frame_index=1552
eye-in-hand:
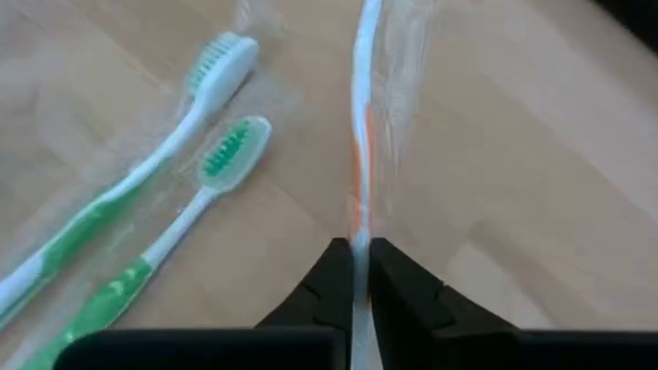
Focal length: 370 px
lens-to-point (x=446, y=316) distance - 6.1 cm
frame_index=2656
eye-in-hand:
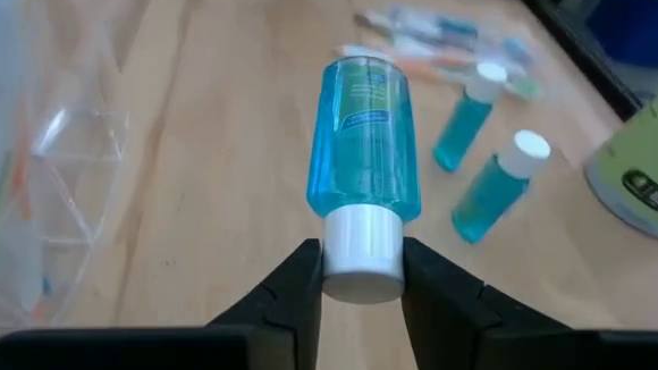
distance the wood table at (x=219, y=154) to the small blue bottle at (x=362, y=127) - 20.0 cm
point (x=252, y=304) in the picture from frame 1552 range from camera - 13.4 cm
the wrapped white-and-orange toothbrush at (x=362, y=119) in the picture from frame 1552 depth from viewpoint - 14.8 cm
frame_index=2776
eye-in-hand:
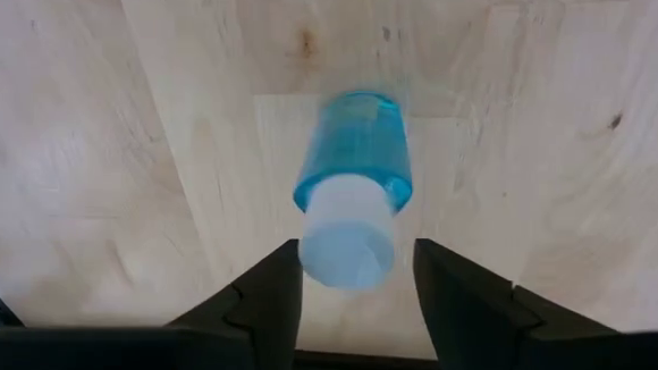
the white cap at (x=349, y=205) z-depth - 8.9 cm
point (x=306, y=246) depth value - 8.6 cm
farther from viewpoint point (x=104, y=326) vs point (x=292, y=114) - point (x=104, y=326)
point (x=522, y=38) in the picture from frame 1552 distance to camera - 16.1 cm
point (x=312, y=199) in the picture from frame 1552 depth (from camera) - 14.2 cm
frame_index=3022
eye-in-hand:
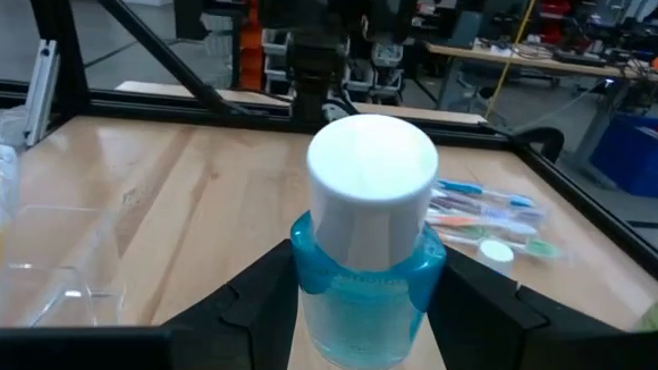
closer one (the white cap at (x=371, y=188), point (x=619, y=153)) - the white cap at (x=371, y=188)
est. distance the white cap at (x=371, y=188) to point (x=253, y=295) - 3.0 cm
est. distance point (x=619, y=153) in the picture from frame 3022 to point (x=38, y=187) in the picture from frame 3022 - 315.2 cm
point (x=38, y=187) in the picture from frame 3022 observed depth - 38.9 cm
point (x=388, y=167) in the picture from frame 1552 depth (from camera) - 14.7 cm
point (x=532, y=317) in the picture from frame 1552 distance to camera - 14.4 cm
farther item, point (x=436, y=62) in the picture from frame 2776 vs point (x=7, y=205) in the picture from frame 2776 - point (x=7, y=205) in the picture from frame 2776
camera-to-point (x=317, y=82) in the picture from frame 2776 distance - 15.4 cm
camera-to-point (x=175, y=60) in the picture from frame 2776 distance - 15.4 cm
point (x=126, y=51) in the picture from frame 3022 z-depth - 353.9 cm
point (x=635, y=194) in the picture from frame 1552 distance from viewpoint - 15.5 cm
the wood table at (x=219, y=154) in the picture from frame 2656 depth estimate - 28.4 cm
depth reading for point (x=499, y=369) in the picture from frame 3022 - 6.5 cm
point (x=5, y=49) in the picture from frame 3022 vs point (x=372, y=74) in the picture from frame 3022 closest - point (x=372, y=74) in the picture from frame 3022
